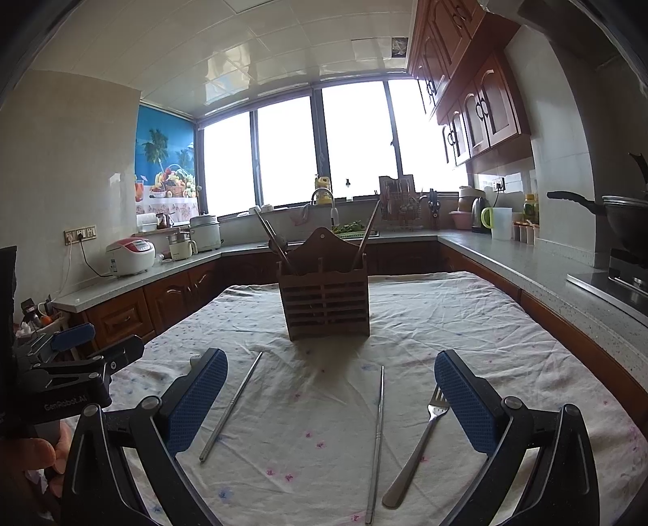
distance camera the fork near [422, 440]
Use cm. 18.6
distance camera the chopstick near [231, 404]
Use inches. 10.3
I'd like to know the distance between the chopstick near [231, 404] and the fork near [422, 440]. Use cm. 22.0
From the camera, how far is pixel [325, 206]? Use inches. 76.4
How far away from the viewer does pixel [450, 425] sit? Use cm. 19.5
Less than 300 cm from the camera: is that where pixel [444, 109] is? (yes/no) yes
